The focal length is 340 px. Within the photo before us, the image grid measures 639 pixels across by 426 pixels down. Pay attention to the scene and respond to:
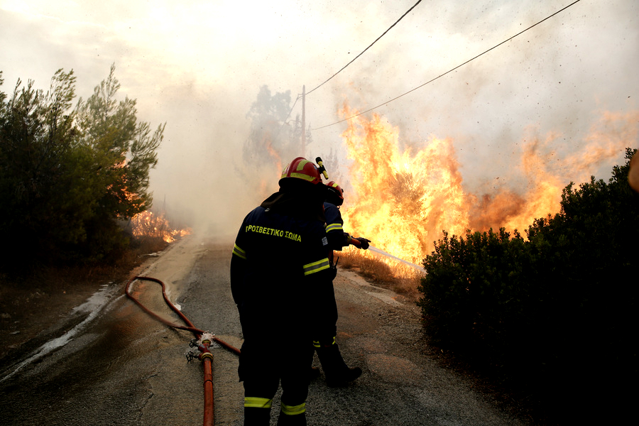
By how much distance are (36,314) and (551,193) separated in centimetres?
1556

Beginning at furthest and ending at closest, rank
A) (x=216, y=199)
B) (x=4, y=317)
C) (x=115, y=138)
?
1. (x=216, y=199)
2. (x=115, y=138)
3. (x=4, y=317)

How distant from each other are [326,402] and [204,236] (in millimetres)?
21819

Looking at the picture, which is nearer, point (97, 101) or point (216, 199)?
point (97, 101)

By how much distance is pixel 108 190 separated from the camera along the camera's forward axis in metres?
10.8

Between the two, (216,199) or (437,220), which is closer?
(437,220)

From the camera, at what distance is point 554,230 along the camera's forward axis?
3691 mm

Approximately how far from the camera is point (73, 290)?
7.71m

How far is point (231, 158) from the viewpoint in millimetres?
41312

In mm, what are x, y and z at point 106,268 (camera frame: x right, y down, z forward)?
(-6034, 1556, 9562)

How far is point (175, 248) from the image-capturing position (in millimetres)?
16297

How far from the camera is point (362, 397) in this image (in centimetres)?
312

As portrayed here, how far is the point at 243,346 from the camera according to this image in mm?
2084

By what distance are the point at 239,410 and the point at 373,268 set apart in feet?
20.1

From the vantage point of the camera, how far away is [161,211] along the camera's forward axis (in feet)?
113

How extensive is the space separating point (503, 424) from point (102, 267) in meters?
10.3

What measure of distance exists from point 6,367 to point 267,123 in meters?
36.9

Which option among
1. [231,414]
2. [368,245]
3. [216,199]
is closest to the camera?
[231,414]

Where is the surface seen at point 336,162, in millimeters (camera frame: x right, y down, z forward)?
(2406, -7217, 48750)

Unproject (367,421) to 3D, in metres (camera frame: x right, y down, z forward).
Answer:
(0.39, 1.71, 2.78)

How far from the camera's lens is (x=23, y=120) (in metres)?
7.73

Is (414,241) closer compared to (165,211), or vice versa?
(414,241)

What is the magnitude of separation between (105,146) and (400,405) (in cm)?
1153
